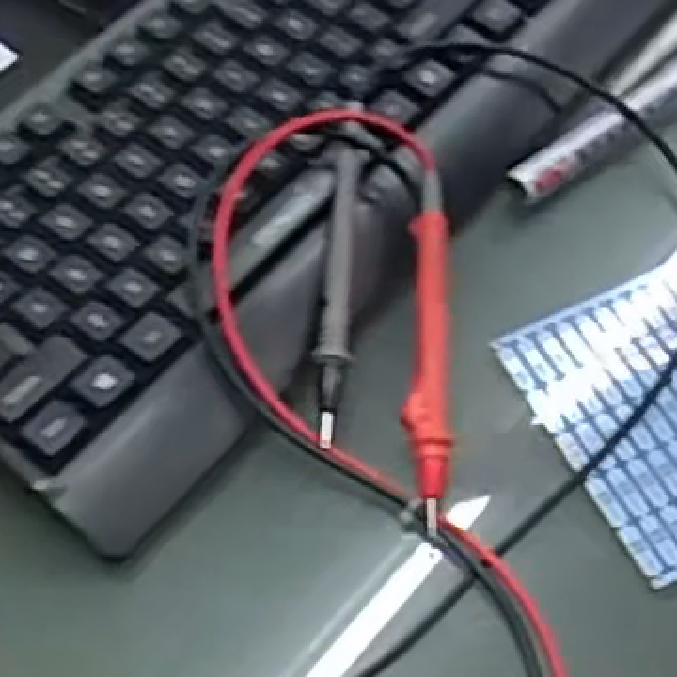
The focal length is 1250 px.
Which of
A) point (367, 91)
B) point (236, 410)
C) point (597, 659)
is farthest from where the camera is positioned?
point (367, 91)

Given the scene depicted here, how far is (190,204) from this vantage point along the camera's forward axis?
1.587 feet

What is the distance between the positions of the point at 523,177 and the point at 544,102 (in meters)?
0.049

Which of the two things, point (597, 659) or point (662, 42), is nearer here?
point (597, 659)

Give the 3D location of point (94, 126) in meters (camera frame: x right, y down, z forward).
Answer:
(-0.095, -0.083, 0.504)

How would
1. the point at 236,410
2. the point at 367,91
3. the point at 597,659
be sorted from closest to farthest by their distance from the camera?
1. the point at 597,659
2. the point at 236,410
3. the point at 367,91

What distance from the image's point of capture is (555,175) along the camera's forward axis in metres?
0.516

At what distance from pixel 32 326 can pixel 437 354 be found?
14.5cm

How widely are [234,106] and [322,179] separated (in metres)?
0.045

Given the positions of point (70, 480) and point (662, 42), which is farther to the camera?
point (662, 42)

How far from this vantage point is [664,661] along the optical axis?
41.2 cm

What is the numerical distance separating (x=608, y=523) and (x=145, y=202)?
0.210 meters

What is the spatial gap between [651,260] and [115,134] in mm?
229

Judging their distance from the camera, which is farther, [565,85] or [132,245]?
[565,85]

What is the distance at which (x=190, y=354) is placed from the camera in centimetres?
45.8

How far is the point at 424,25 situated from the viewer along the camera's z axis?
0.534 m

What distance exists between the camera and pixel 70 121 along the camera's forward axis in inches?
19.83

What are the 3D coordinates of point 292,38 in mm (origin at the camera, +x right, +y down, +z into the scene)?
(-19, -123, 528)

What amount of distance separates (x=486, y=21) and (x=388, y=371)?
0.161m

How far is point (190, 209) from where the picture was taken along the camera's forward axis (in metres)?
0.483

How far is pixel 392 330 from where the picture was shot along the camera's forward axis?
49.0cm

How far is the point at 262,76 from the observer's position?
1.690 ft

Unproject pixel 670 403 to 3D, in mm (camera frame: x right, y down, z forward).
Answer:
(124, 24, 461)
